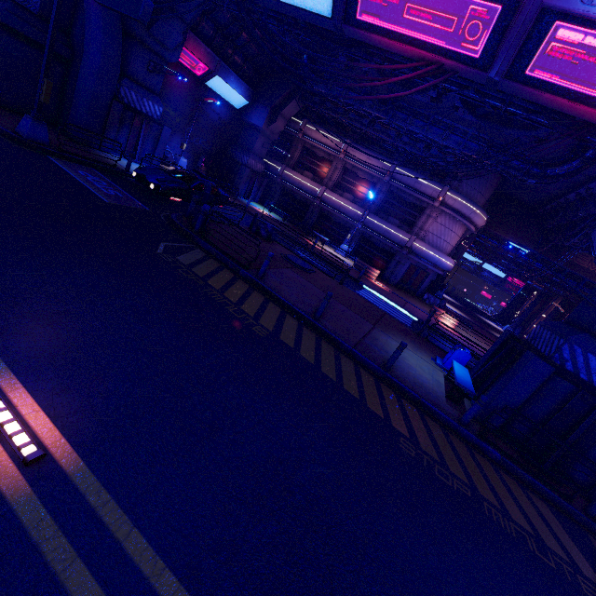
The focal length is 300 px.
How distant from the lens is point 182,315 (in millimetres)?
7035

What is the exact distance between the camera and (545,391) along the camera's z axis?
8.98m

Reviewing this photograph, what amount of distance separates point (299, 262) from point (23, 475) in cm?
1444

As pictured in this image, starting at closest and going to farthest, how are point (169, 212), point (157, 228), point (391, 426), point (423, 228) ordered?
point (391, 426) < point (157, 228) < point (169, 212) < point (423, 228)

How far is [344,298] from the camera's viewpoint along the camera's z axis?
49.2 feet

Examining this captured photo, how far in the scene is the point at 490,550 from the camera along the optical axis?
17.5 ft

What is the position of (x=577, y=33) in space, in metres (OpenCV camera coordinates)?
(6.10, -5.78, 6.50)

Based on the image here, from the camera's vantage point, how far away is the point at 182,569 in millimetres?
3045

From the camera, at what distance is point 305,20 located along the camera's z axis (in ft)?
33.0

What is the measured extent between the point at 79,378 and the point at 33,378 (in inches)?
19.8

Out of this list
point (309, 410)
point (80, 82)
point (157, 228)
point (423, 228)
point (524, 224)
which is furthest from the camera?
point (524, 224)

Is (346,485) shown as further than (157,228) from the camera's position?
No

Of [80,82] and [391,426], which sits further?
[80,82]

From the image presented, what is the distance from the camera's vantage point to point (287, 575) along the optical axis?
11.3 ft

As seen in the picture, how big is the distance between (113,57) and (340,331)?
59.3 feet

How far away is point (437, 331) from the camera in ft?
64.8

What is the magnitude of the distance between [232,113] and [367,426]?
3015 cm

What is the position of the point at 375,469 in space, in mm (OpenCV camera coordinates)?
(1487, 3286, 5699)

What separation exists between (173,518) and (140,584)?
625 millimetres

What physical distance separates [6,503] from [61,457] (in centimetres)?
57

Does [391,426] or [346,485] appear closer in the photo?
[346,485]

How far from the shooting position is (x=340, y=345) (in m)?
9.88

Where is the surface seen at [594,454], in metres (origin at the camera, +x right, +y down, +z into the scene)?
(8.60, 4.55, 8.64)
